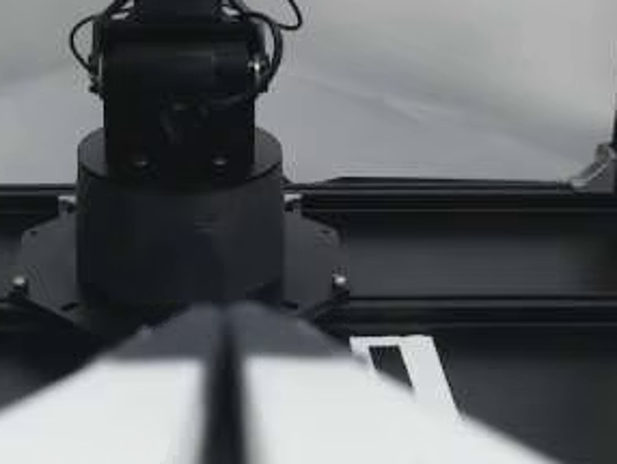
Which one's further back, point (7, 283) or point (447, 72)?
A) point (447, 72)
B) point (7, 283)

A)

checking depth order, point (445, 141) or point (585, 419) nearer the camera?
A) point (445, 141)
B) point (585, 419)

B)

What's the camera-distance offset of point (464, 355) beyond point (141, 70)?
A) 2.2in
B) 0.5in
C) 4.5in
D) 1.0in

C)

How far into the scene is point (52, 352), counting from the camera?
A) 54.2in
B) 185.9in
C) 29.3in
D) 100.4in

C)

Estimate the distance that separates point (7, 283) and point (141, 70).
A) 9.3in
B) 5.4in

A)

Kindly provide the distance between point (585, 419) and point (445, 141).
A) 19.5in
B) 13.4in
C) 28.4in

B)

